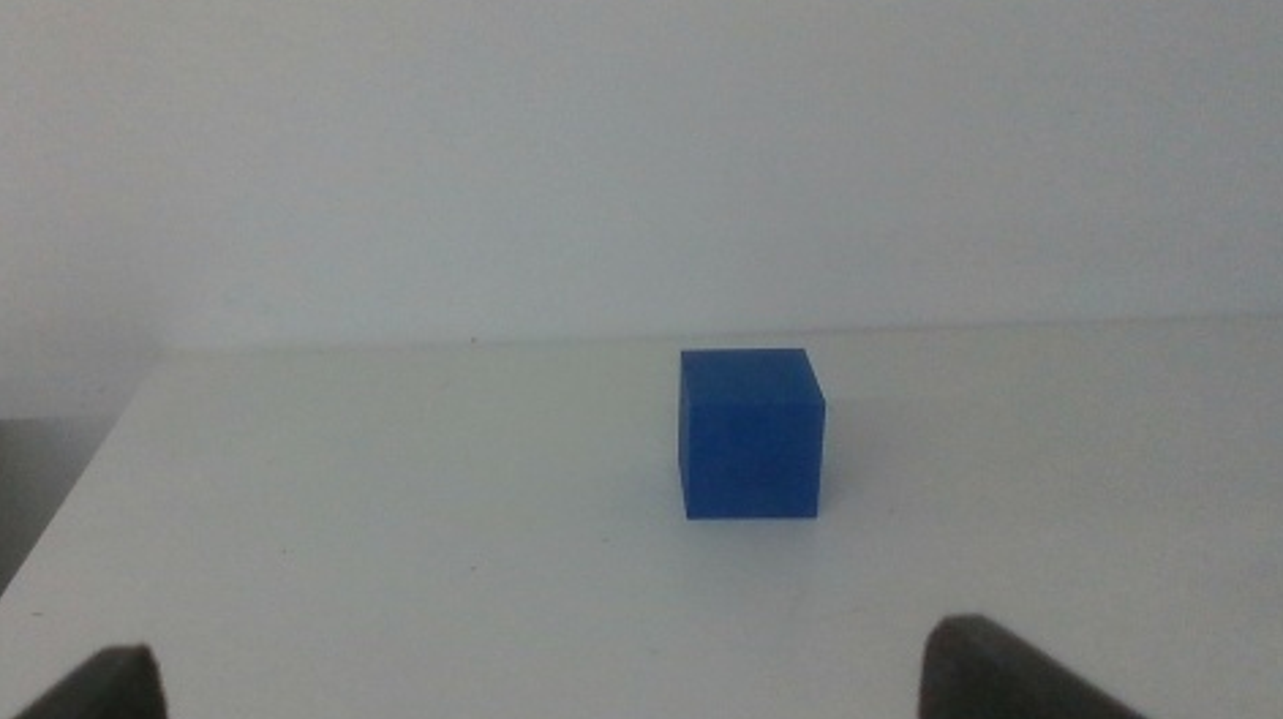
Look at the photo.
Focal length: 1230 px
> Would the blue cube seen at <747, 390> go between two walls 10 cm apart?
yep
